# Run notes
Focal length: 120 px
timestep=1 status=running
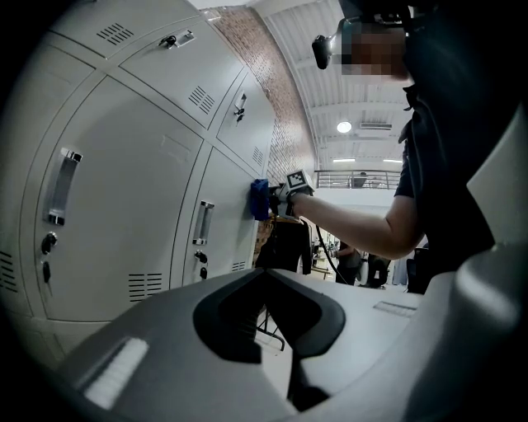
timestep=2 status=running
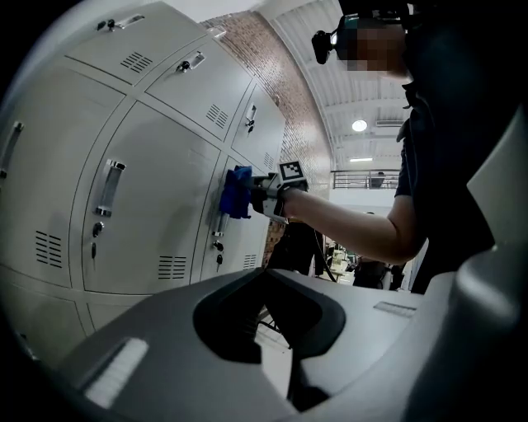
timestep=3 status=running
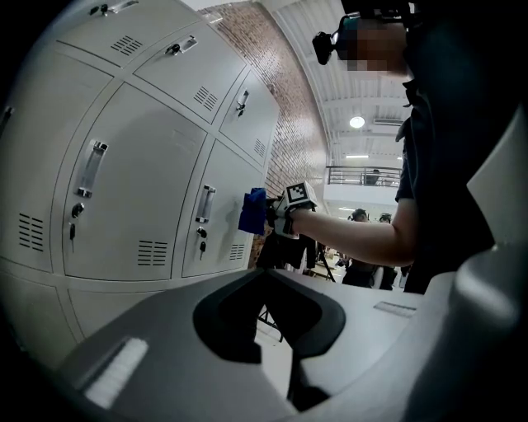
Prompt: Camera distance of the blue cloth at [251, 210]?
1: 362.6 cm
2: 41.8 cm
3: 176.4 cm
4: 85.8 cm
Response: 2

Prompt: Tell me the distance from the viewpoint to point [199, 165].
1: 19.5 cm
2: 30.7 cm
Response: 2

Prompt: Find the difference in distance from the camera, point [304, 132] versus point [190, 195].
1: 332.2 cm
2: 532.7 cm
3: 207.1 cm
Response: 3

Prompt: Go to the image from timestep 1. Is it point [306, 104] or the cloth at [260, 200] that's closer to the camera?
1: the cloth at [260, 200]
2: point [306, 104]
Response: 1

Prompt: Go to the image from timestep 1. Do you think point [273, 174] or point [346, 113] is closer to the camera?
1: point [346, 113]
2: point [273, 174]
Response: 2

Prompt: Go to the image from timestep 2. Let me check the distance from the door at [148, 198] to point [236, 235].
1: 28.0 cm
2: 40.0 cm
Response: 1

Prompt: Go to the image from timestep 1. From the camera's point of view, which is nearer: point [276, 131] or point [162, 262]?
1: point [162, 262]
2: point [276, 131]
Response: 1

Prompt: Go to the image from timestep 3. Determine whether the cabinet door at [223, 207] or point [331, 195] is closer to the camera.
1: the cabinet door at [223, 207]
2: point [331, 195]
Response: 1

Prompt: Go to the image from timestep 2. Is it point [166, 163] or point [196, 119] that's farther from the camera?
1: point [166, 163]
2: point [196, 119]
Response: 2

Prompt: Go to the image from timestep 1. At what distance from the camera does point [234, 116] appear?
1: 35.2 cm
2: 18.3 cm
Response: 1

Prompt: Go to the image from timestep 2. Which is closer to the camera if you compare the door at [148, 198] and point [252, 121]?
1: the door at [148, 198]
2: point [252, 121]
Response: 1

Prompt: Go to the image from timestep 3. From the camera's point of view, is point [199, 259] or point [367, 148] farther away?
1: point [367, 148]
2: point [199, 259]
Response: 1

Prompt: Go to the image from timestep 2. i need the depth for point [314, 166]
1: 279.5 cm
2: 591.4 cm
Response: 1

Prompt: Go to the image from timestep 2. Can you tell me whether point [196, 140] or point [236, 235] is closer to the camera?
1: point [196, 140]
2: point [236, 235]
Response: 1

